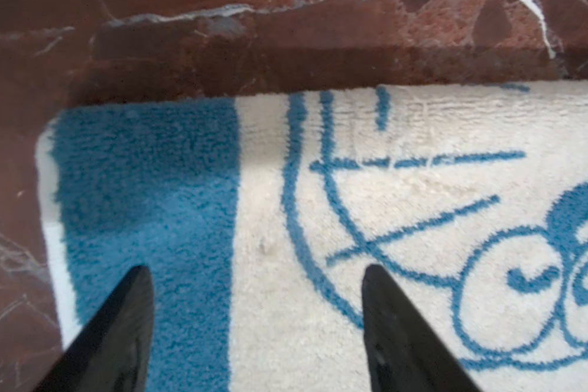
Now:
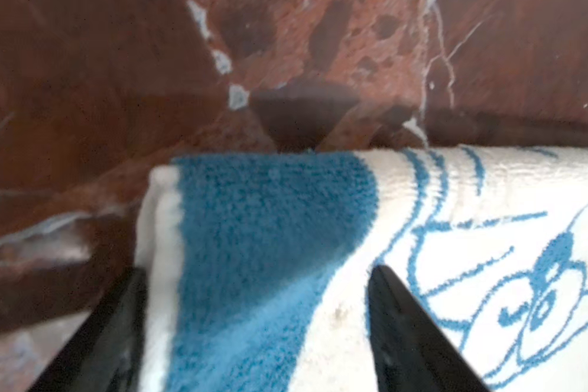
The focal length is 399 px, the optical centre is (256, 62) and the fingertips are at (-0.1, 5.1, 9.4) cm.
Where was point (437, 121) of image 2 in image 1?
[556, 3]
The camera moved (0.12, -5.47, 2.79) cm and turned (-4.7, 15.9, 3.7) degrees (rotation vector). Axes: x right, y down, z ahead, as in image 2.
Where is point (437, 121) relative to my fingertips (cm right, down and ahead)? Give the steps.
Same point in image 1: (556, 3)
Lens distortion: small
Without the rotation = (556, 3) rotated by (4.7, -15.9, -3.7) degrees = (408, -34)
Disparity in y = -34 - 121 = -155 px
Pixels from centre = -34 - 62 = -96 px
Depth = (focal length * move down - pixels from centre * move ahead) / disparity = (399 * (-5.47) - (-96) * 2.79) / (-155) = (-2182.53 - (-267.84)) / (-155) = -1914.69 / (-155) = 12.4 cm
Right of the camera = (x - centre x) * depth / focal length = (437 - 256) * 12.4 / 399 = 5.6 cm
Down from the camera = (y - centre y) * depth / focal length = (121 - 62) * 12.4 / 399 = 1.8 cm
From the fingertips = (right, down, depth) - fingertips = (5.6, 1.8, 12.4) - (-0.1, 5.1, 9.4) = (5.7, -3.3, 3.0) cm
Between the fingers? no
